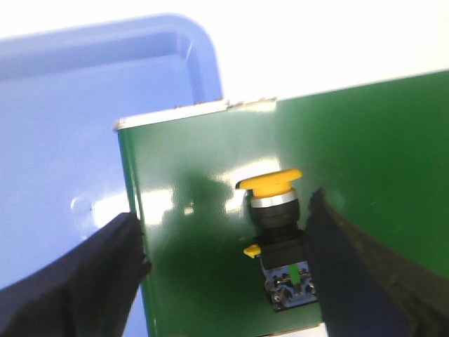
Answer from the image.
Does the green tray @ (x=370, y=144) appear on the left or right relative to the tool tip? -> right
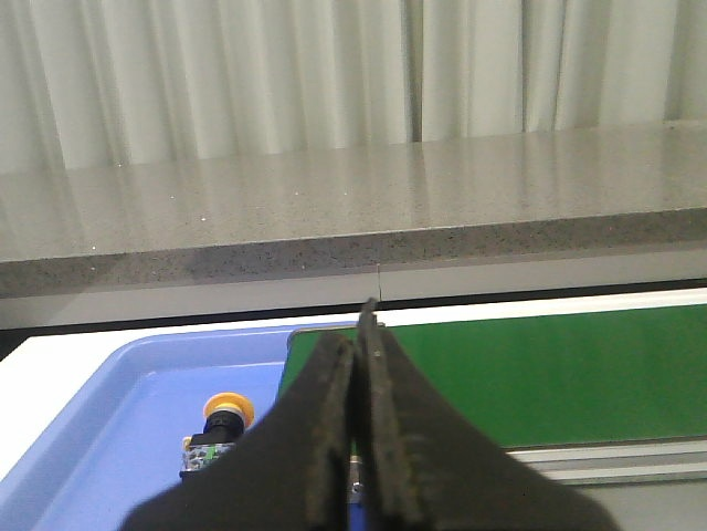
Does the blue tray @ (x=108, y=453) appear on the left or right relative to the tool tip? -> left
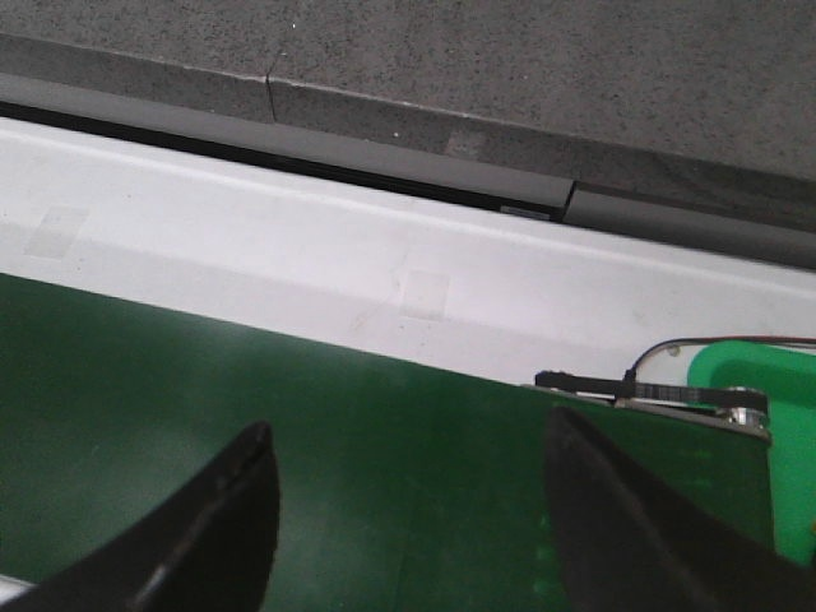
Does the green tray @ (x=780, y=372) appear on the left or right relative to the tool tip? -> right
